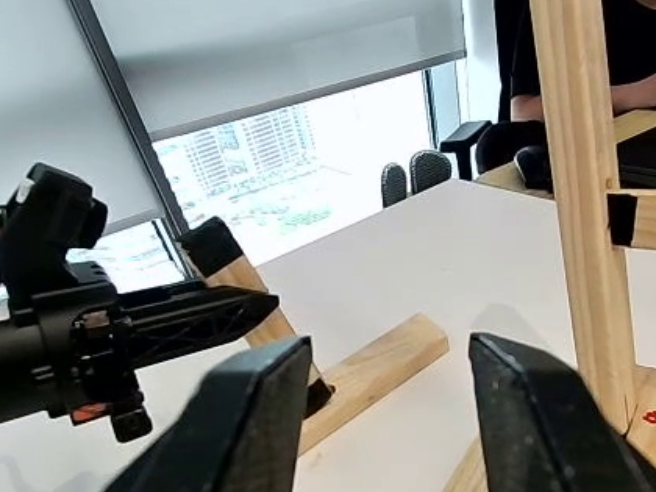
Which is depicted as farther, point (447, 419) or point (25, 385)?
point (447, 419)

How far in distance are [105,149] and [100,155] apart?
2.0 cm

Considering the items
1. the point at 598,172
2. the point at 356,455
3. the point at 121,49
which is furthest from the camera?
the point at 121,49

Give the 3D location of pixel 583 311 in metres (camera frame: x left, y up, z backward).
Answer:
(-0.119, -0.030, -0.207)

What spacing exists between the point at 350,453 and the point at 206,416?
0.788 feet

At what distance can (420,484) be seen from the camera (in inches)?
9.65

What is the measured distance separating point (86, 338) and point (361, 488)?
0.160 m

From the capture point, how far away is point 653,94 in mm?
802

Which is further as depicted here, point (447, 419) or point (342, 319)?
point (342, 319)

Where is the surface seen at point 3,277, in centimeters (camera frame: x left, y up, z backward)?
(12.5, -1.4, -20.3)

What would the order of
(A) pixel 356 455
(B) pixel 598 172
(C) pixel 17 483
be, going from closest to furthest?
1. (B) pixel 598 172
2. (A) pixel 356 455
3. (C) pixel 17 483

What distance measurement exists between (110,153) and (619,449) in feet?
4.674

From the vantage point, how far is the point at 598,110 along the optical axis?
0.199m

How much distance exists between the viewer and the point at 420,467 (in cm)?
25.5

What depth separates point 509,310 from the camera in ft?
1.211

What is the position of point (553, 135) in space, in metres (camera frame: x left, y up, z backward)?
(-0.096, 0.047, -0.200)

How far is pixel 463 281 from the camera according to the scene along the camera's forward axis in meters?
0.425

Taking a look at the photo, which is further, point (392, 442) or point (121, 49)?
point (121, 49)

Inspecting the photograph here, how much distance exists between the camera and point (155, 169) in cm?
138.0

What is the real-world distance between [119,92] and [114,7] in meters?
0.192

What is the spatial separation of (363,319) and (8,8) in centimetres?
117.8

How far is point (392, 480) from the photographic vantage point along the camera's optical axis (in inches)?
9.95

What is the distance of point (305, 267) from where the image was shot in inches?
21.03
